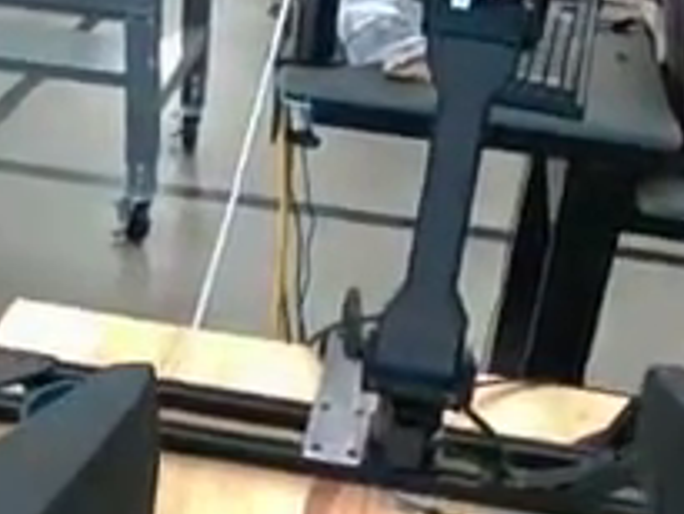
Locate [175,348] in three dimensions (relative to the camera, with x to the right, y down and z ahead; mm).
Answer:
(-156, 85, 1007)

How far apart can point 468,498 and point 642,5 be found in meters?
0.93

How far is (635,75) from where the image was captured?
1308mm

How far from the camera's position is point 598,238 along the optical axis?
47.94 inches

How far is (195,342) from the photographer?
1.02 meters

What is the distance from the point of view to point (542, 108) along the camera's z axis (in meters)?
1.18

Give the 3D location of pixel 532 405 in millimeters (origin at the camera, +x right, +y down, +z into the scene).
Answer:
(173, 135, 1001)

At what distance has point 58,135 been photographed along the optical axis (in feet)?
10.66

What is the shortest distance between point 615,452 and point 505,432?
0.10 m

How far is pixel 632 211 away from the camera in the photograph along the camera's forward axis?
46.90 inches

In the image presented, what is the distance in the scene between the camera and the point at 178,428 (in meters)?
0.91

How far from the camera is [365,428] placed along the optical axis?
35.72 inches

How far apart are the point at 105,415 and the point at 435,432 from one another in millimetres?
816

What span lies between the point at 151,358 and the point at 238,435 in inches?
5.10

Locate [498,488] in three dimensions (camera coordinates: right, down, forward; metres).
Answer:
(0.126, 0.187, 0.884)

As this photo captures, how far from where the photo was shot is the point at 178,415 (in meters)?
0.93
